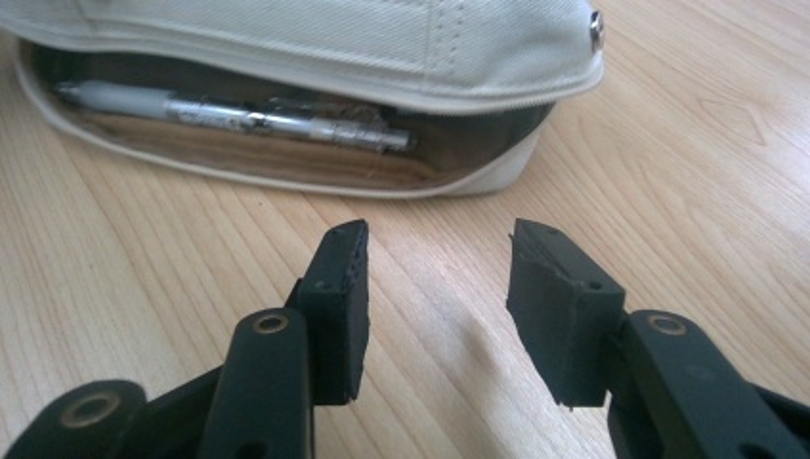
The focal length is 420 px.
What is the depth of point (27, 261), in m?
0.15
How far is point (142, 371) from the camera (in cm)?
12.9
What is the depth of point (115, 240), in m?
0.15
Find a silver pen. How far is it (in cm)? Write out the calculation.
Pixel: (132, 100)
Edges: (55, 91), (413, 138)
Span in pixels = sqrt((413 - 55)**2 + (138 - 91)**2) = 361 px
True span ~ 14.6 cm
Distance from the camera = focal length * true span / span in pixels = 420 * 14.6 / 361 = 17.0 cm
